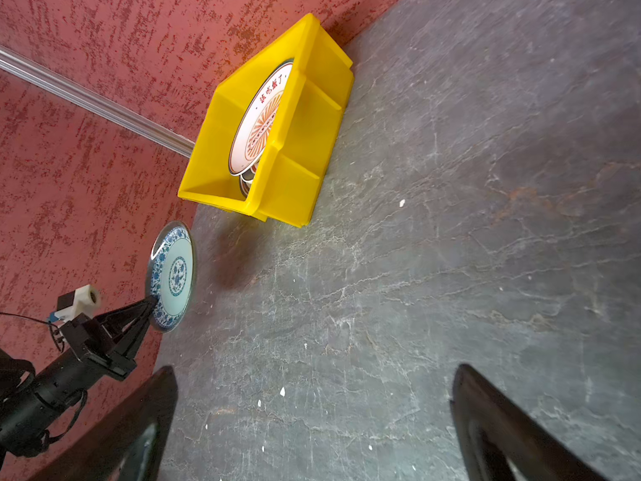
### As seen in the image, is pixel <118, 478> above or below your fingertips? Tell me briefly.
In the image, pixel <118, 478> is below the fingertips.

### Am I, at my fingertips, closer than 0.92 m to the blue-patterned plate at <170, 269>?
Yes.

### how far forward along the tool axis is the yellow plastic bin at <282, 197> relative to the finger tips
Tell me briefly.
About 0.261 m.

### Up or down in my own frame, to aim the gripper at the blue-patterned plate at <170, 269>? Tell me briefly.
Move the gripper down.

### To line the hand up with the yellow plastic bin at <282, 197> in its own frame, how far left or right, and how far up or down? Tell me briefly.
Move the gripper 0.029 m left and 0.042 m down.

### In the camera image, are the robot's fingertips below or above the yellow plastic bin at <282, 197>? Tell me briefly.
In the camera image, the robot's fingertips are below the yellow plastic bin at <282, 197>.

